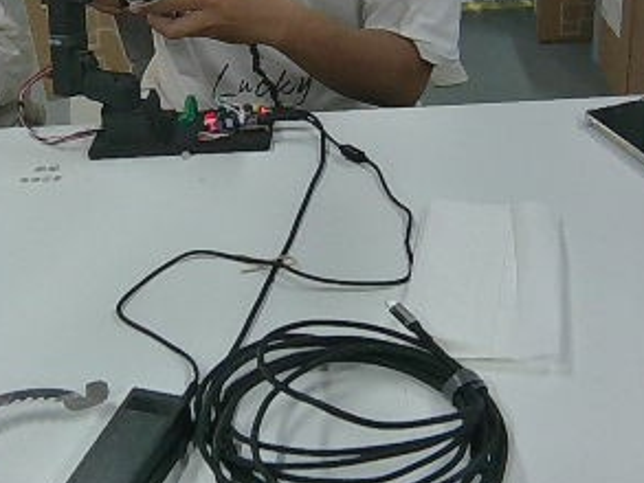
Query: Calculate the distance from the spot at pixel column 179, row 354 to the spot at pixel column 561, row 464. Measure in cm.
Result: roughly 29.7 cm
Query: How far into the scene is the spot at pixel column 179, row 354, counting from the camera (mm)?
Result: roughly 795 mm
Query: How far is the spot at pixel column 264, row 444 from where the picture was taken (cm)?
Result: roughly 68.3 cm
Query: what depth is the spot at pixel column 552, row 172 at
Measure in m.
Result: roughly 0.985 m
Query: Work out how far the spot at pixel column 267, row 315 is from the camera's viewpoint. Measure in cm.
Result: roughly 83.0 cm
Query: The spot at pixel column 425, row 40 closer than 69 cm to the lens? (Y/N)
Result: N
